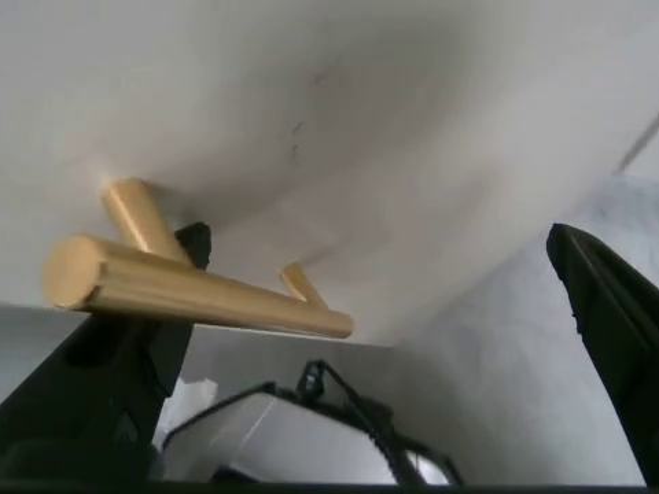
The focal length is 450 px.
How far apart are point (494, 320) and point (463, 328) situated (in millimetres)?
53

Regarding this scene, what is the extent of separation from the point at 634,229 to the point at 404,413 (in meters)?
0.47

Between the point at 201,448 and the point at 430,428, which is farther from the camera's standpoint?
the point at 430,428

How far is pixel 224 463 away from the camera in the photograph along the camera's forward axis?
1.792ft

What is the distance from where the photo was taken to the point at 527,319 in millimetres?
713

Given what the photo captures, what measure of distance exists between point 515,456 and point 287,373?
0.39m

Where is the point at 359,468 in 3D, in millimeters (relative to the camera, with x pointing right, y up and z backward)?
(33, -242, -491)

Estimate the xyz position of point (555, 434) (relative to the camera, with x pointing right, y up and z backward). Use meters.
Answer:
(0.341, -0.283, -0.665)

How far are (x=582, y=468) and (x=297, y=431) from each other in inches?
17.33

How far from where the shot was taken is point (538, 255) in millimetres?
731

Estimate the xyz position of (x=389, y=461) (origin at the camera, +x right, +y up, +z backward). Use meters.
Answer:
(0.064, -0.230, -0.480)

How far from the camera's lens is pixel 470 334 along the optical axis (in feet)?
2.40

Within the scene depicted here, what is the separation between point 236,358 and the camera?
33.01 inches

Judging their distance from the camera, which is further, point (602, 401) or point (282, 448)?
point (602, 401)

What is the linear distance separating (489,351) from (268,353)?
38.4cm

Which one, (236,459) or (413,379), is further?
(413,379)

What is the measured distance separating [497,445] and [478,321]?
19.0 centimetres

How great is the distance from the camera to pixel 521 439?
2.218ft

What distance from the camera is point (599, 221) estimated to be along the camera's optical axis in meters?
0.72

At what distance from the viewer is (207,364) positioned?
0.85m

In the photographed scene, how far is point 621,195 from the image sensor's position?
71.5 cm
